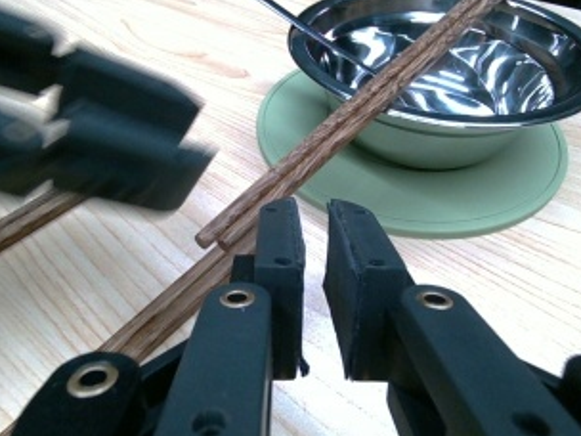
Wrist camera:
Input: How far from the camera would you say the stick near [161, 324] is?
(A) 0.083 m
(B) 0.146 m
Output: B
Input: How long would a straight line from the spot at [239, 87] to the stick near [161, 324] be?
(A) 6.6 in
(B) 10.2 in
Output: A
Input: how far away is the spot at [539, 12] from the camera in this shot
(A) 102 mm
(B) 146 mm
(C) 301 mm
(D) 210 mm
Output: D
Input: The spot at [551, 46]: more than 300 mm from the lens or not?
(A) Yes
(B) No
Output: B
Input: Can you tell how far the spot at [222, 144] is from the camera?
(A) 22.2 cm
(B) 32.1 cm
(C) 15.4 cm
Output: A
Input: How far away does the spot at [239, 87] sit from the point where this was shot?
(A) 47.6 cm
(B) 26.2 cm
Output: B
